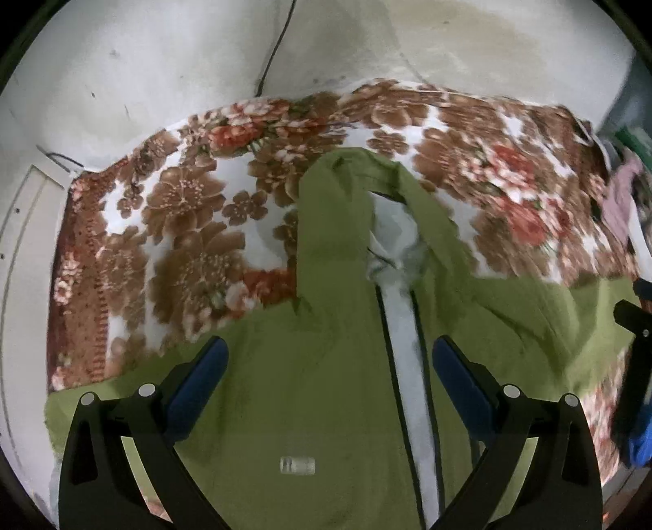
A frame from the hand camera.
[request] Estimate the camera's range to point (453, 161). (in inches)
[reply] 18.3 in
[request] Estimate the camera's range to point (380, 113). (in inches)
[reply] 18.9 in
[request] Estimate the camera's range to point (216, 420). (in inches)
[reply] 11.4 in
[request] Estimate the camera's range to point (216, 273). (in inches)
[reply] 15.2 in
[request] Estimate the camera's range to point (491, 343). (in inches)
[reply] 12.8 in
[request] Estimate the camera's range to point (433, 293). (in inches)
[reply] 13.9 in
